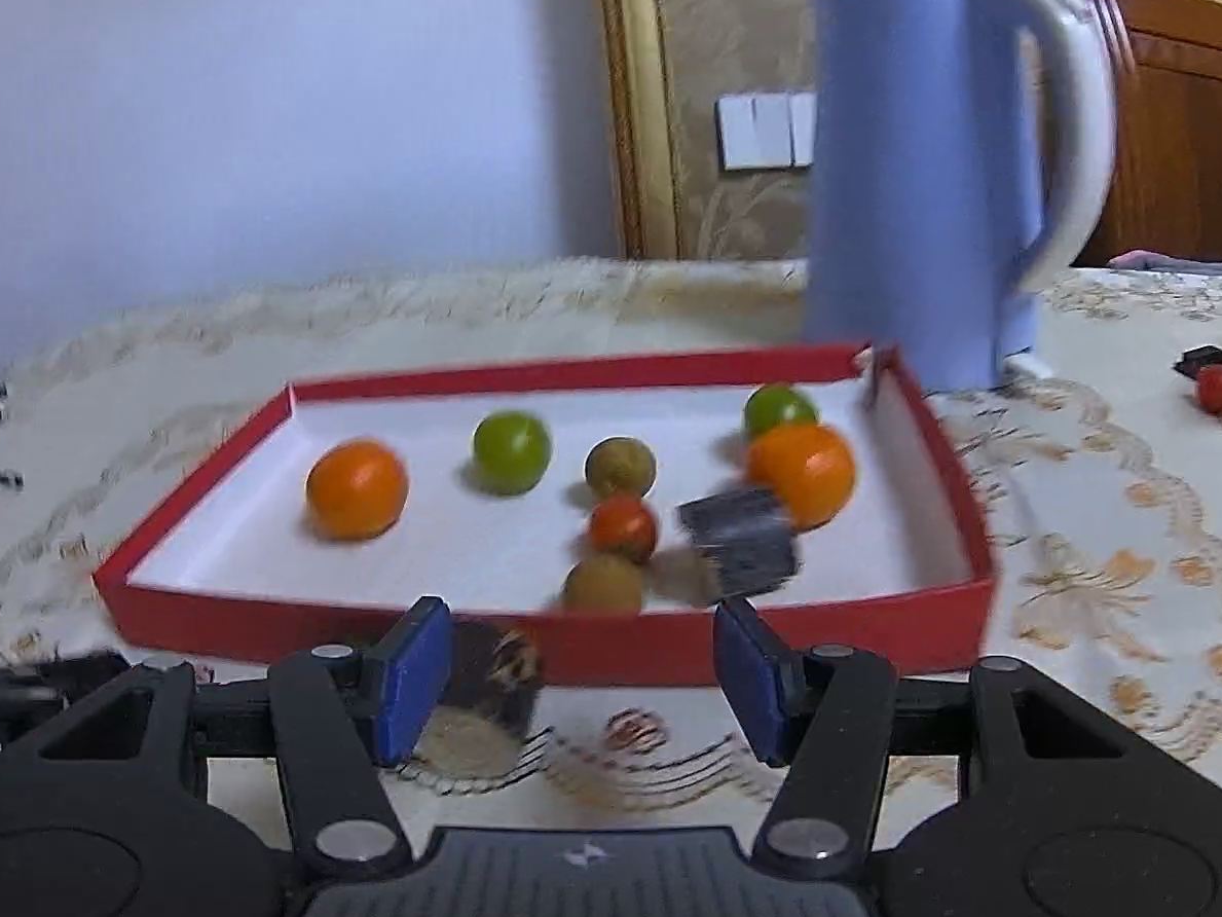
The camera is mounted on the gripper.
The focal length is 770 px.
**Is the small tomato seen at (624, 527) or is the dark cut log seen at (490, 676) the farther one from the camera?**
small tomato

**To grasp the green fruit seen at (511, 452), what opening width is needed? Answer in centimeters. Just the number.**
3.5

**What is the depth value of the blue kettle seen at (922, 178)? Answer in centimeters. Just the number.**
35.0

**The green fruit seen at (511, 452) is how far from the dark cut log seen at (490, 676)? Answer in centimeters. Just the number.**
14.0

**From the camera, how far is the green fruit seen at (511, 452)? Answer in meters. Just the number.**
0.324

